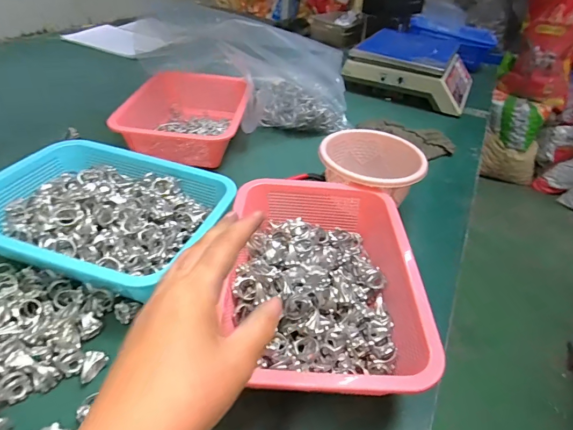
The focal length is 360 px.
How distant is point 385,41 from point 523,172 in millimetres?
1564

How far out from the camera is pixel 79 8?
2.133 m

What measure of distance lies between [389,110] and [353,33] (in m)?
0.497

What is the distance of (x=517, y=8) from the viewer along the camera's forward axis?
1858 millimetres

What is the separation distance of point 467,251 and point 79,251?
1336 millimetres

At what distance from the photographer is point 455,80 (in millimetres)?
905

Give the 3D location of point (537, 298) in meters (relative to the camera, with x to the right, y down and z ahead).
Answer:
(0.908, 0.302, 1.282)

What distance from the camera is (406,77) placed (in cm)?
86.2

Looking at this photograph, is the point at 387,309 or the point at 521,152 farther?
the point at 521,152

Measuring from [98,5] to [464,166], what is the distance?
2.415m

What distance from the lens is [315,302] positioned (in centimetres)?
33.4

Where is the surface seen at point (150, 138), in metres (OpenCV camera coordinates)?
(-0.218, -0.122, 0.586)

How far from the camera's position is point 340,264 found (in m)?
0.415

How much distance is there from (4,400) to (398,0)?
1.278 meters

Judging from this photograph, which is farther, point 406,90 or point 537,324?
point 537,324

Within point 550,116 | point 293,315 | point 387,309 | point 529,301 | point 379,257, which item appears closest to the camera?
point 293,315

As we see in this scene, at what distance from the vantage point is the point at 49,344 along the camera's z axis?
33.9 centimetres

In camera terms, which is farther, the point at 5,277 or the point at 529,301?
the point at 529,301

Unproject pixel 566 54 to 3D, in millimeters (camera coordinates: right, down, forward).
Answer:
(1338, -766, 1694)

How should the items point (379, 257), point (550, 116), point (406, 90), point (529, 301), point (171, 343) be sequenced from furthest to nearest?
point (550, 116) > point (529, 301) > point (406, 90) > point (379, 257) > point (171, 343)

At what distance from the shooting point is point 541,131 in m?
1.950

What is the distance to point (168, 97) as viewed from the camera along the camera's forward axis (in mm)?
754

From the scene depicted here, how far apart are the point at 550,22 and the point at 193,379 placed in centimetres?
214.2
